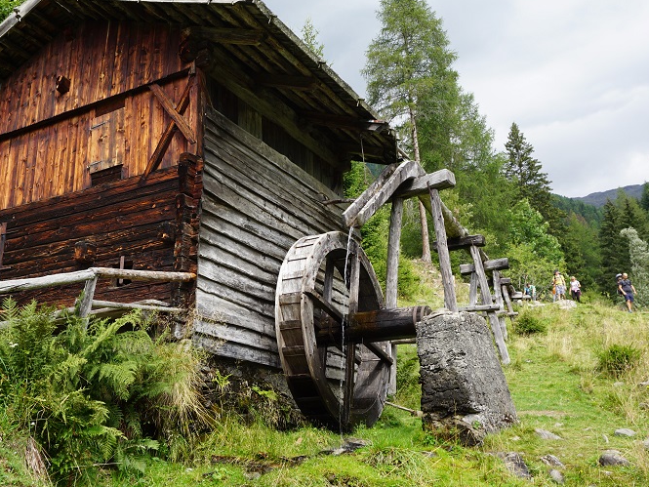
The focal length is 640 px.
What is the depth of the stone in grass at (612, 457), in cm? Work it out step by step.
Opposite edges: (598, 462), (629, 461)
Real span: about 27.8 cm
Span in pixels = sqrt((629 - 598)^2 + (462 - 461)^2) = 31 px
Distance = focal length * real span / span in pixels = 640 * 27.8 / 31 = 573.9 cm
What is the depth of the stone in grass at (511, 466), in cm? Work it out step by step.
Opposite edges: (506, 452), (528, 478)
Real span: about 30.9 cm
Span in pixels = sqrt((528 - 506)^2 + (478 - 452)^2) = 34 px
Distance = focal length * real span / span in pixels = 640 * 30.9 / 34 = 581.6 cm
